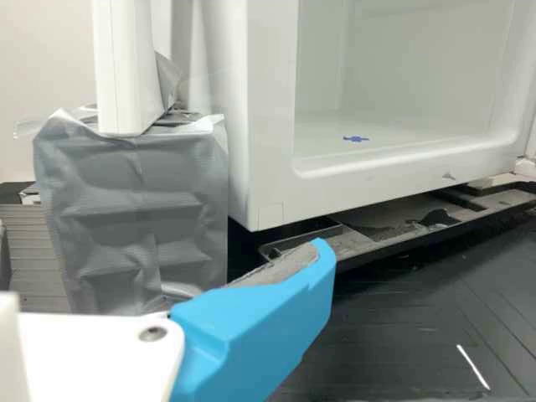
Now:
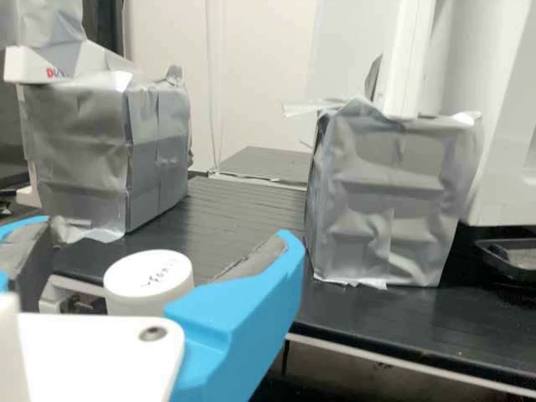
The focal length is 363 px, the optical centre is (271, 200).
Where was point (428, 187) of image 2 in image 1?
[183, 204]
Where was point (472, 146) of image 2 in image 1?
[217, 154]
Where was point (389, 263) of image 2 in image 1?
[165, 293]
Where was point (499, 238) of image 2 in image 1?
[286, 237]
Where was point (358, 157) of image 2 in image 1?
[87, 186]
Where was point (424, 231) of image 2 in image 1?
[194, 251]
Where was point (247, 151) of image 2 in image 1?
hidden
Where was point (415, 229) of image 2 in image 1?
[184, 250]
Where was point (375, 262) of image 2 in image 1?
[149, 295]
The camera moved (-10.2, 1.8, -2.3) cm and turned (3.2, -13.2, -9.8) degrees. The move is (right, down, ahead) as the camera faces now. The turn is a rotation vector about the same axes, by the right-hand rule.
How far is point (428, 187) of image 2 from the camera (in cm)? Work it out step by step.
In image 1: (183, 204)
Lens distortion: small
With the camera's turn undone = (183, 204) rotated by (-3.2, 13.2, 9.8) degrees = (267, 216)
Shift in x = 267 - 428 = -161 px
Pixels from centre = 267 - 271 = -4 px
Depth = (focal length * move right - pixels from centre * move ahead) / shift = (363 * (-10.2) - (-4) * (-2.3)) / (-161) = (-3702.6 - 9.2) / (-161) = -3711.8 / (-161) = 23.1 cm
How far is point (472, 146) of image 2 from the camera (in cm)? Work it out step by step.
In image 1: (217, 154)
Lens distortion: small
With the camera's turn undone = (217, 154) rotated by (-3.2, 13.2, 9.8) degrees = (308, 173)
Shift in x = 308 - 472 = -164 px
Pixels from centre = 308 - 271 = 37 px
Depth = (focal length * move right - pixels from centre * move ahead) / shift = (363 * (-10.2) - 37 * (-2.3)) / (-164) = (-3702.6 - (-85.1)) / (-164) = -3617.5 / (-164) = 22.1 cm
